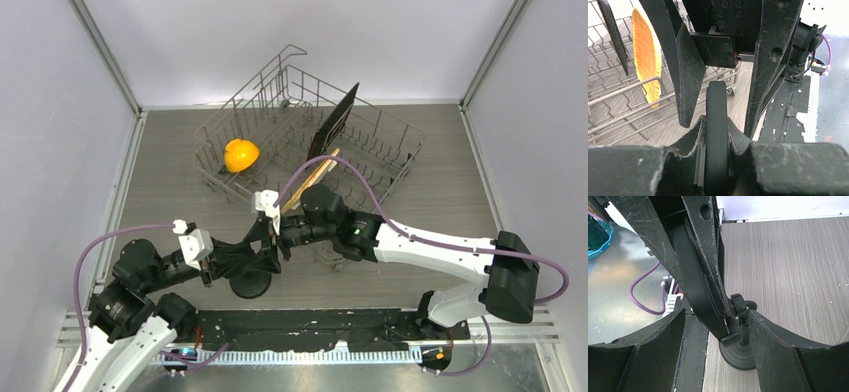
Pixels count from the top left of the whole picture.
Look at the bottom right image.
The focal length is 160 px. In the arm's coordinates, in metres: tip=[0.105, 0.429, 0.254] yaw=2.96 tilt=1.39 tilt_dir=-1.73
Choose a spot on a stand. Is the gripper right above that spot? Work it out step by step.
Stand: at (740, 357)
Where the gripper would land: (716, 313)
Offset right in the picture ≈ 0.021 m
Offset up in the picture ≈ -0.007 m
Picture right, in the arm's axes = (cos(yaw), sin(yaw)) = (cos(2.96), sin(2.96)) = (-0.984, 0.181)
Picture up, in the arm's axes = (-sin(yaw), cos(yaw)) = (-0.181, -0.984)
Move = offset right × picture right + offset up × picture up = 0.021 × (-0.984, 0.181) + (-0.007) × (-0.181, -0.984) = (-0.019, 0.011) m
Target = tip + move = (0.105, 0.429) + (-0.019, 0.011) = (0.086, 0.440) m
Distance to move = √((-0.019)² + 0.011²) = 0.022 m
Lined up (within 0.02 m)? 0.022 ≥ 0.02, so no
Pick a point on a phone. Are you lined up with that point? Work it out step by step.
Phone: at (692, 283)
Where the gripper would land: (716, 313)
Offset right in the picture ≈ -0.008 m
Offset up in the picture ≈ -0.003 m
Picture right, in the arm's axes = (cos(yaw), sin(yaw)) = (cos(2.96), sin(2.96)) = (-0.984, 0.181)
Picture up, in the arm's axes = (-sin(yaw), cos(yaw)) = (-0.181, -0.984)
Move = offset right × picture right + offset up × picture up = -0.008 × (-0.984, 0.181) + (-0.003) × (-0.181, -0.984) = (0.008, 0.002) m
Target = tip + move = (0.105, 0.429) + (0.008, 0.002) = (0.113, 0.431) m
Distance to move = √(0.008² + 0.002²) = 0.008 m
Lined up (within 0.02 m)? 0.008 < 0.02, so yes
